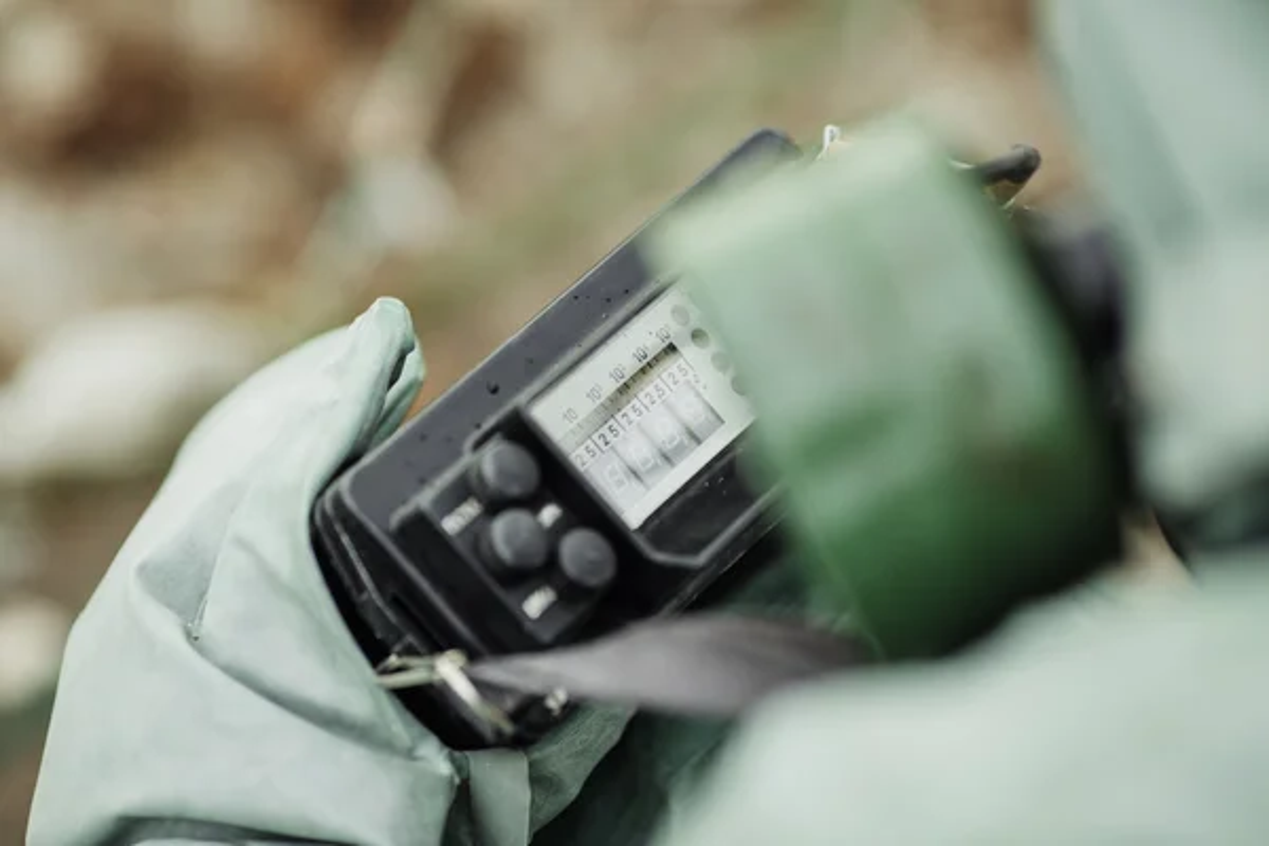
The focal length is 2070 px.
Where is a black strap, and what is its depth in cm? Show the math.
Pixel: (677, 665)
Edge pixels: (470, 677), (868, 652)
Span in pixels = √((868 − 470)² + (677 − 652)²) = 399 px
True span ≈ 9.0 cm
Distance = focal length × true span ÷ span in pixels = 2070 × 9.0 ÷ 399 = 46.7 cm
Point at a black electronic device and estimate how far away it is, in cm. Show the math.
Pixel: (555, 487)
Edge pixels: (381, 660), (796, 149)
Span in pixels = √((796 − 381)² + (660 − 149)²) = 658 px
True span ≈ 16.9 cm
Distance = focal length × true span ÷ span in pixels = 2070 × 16.9 ÷ 658 = 53.2 cm
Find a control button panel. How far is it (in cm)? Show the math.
Pixel: (523, 540)
Edge pixels: (462, 470), (584, 616)
Span in pixels = √((584 − 462)² + (616 − 470)²) = 190 px
True span ≈ 4.8 cm
Distance = focal length × true span ÷ span in pixels = 2070 × 4.8 ÷ 190 = 52.3 cm
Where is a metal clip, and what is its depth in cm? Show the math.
Pixel: (447, 679)
Edge pixels: (388, 656), (515, 726)
Span in pixels = √((515 − 388)² + (726 − 656)²) = 145 px
True span ≈ 3.6 cm
Distance = focal length × true span ÷ span in pixels = 2070 × 3.6 ÷ 145 = 51.4 cm
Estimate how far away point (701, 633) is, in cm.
47.3
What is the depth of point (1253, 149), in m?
0.410
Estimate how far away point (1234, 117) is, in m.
0.415
